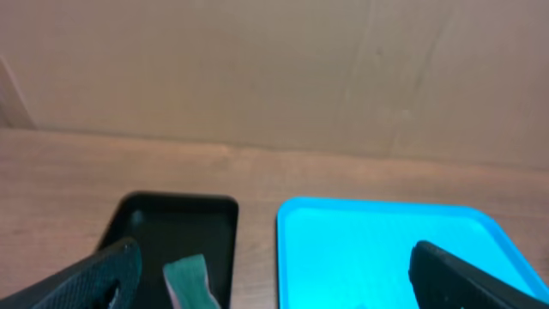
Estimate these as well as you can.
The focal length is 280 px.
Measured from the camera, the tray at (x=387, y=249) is 46.2 centimeters away.
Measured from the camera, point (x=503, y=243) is 48.6 centimeters away.
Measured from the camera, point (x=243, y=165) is 59.2 centimeters away.
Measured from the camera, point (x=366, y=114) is 60.0 centimeters away.
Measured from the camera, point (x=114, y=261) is 8.0 centimeters away.
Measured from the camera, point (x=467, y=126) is 61.7 centimeters away.
